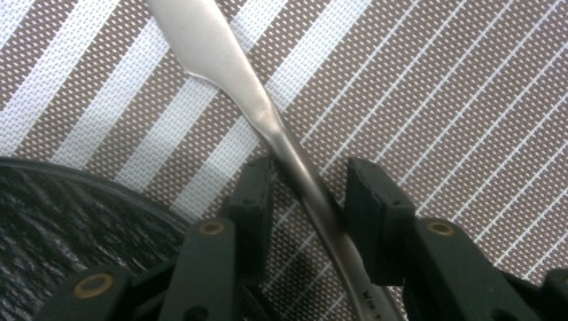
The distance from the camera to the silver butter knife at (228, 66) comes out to 4 inches.
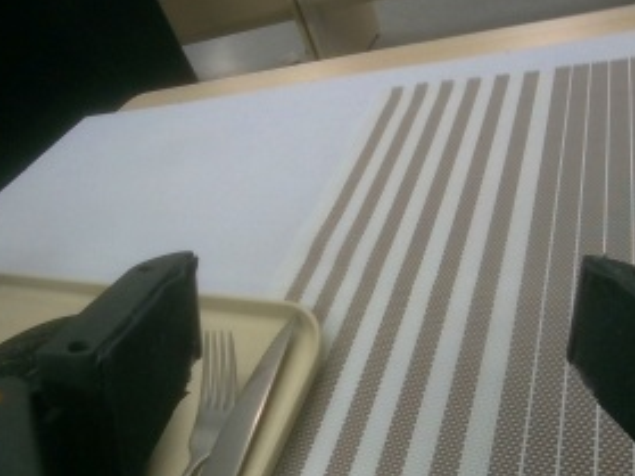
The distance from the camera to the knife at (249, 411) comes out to 10 inches.
